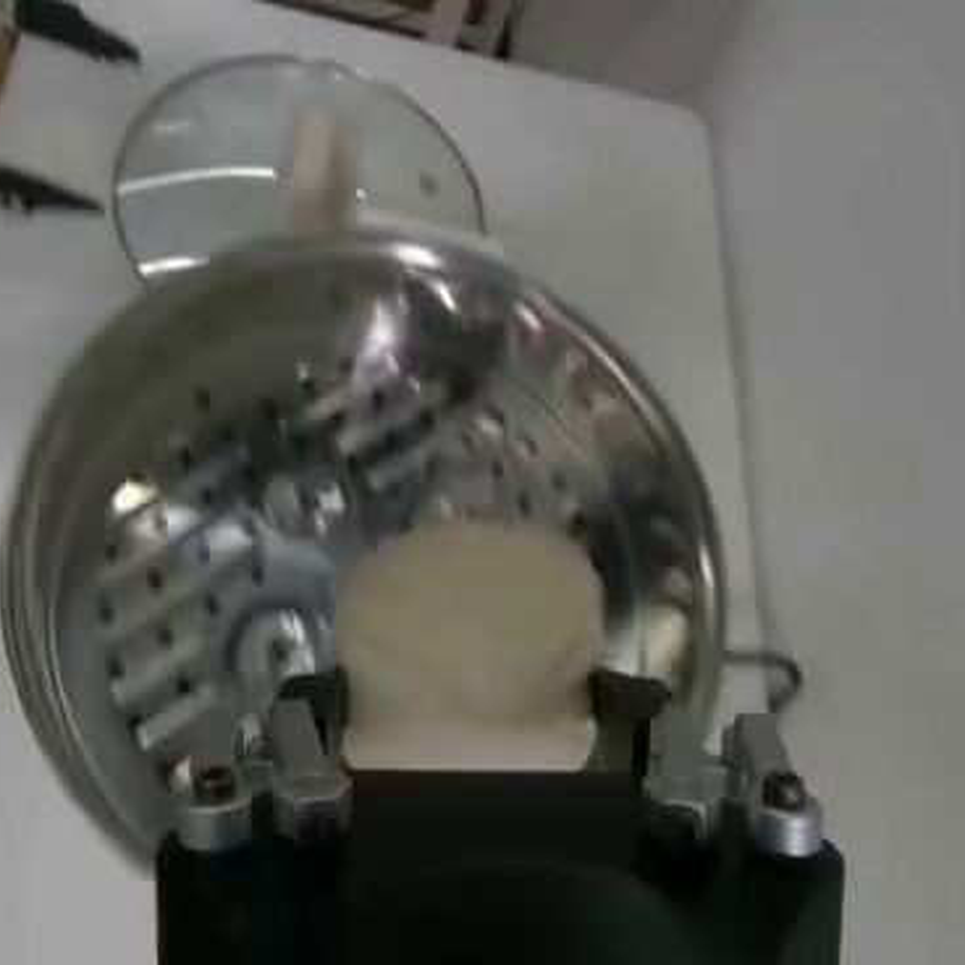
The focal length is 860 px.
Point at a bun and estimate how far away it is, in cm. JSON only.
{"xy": [460, 638], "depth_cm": 23.0}
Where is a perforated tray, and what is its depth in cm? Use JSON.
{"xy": [197, 567], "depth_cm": 37.1}
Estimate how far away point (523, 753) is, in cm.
22.2
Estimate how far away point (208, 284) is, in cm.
37.2
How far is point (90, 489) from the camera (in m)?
0.352
